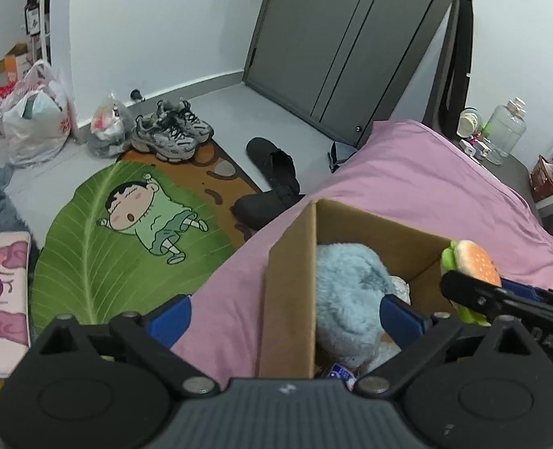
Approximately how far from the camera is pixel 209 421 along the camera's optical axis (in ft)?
0.157

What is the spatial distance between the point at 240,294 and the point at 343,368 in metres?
0.111

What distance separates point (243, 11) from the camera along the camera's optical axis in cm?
113.6

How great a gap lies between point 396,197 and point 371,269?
223 millimetres

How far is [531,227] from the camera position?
1.552ft

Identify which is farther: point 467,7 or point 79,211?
point 79,211

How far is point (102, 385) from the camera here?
5.3 centimetres

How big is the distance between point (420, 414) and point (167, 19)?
1248mm

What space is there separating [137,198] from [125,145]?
23.6 cm

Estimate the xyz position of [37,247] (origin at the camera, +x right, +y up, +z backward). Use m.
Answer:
(-0.678, -0.063, -0.651)

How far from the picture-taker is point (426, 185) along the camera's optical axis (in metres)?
0.448

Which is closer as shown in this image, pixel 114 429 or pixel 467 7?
pixel 114 429

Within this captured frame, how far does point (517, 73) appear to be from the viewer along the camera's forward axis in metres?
0.721

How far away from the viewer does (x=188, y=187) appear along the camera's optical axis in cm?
94.6

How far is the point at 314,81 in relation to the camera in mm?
1279

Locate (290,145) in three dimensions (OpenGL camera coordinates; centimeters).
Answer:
(5.9, 33.5, -124.8)

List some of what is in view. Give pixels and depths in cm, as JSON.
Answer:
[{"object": "grey wardrobe", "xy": [342, 38], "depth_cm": 108.2}, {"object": "light blue plush", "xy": [351, 292], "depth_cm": 20.2}, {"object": "hamburger", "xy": [475, 264], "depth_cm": 16.5}, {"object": "cardboard box", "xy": [290, 280], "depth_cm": 20.5}, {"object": "pink bed", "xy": [431, 191], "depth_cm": 44.1}, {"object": "green leaf rug", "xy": [121, 248], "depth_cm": 74.8}]

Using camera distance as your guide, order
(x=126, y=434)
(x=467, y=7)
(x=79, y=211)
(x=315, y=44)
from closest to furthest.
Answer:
(x=126, y=434), (x=467, y=7), (x=79, y=211), (x=315, y=44)
